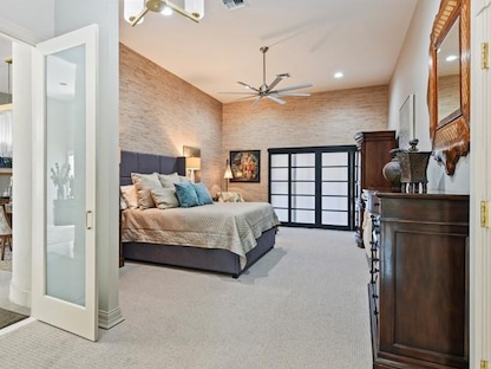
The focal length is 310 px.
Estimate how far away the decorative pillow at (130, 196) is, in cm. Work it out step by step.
Edge pixels: (127, 185), (131, 209)
Actual size ≈ 36.2 cm
Size in pixels = √((131 − 127)² + (209 − 185)²) = 24 px
Depth = focal length × actual size / size in pixels = 310 × 36.2 / 24 = 467.6 cm
